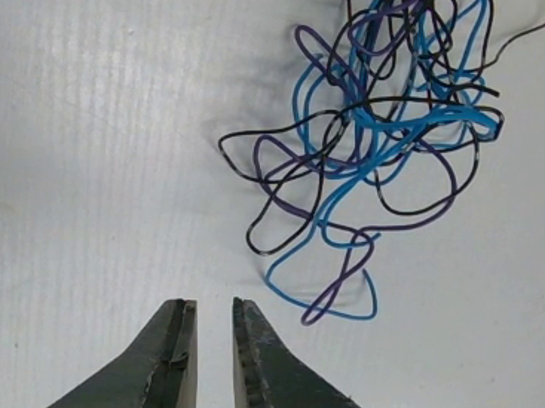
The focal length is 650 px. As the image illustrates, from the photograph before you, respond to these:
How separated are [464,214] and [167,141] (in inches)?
5.90

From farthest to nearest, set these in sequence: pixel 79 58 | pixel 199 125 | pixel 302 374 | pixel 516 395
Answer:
pixel 516 395 > pixel 199 125 > pixel 79 58 > pixel 302 374

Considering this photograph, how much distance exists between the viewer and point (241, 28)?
0.24m

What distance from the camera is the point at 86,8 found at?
0.21 meters

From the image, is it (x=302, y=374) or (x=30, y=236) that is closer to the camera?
(x=302, y=374)

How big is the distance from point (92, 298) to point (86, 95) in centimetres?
7.6

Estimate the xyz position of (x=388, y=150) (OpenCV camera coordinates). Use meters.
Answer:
(0.047, -0.022, 0.273)

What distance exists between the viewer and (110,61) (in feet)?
0.72

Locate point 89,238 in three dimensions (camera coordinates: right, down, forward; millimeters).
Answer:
(-68, 13, 234)

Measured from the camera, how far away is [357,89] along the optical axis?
26.4cm

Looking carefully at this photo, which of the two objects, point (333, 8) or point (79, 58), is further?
point (333, 8)

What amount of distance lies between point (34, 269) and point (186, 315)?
12.1cm

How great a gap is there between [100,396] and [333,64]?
196mm

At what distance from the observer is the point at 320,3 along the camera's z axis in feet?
0.82

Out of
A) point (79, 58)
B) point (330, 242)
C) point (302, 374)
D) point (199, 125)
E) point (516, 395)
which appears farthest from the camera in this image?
point (516, 395)

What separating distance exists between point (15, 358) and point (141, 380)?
0.540 ft

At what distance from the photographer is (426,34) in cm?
26.9

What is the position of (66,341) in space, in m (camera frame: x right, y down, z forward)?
(-0.080, 0.053, 0.240)

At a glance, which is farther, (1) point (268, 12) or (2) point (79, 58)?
(1) point (268, 12)

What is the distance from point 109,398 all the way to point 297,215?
189 mm

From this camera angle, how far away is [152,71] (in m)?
0.23

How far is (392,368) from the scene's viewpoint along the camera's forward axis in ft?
1.04

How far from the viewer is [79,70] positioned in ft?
0.71
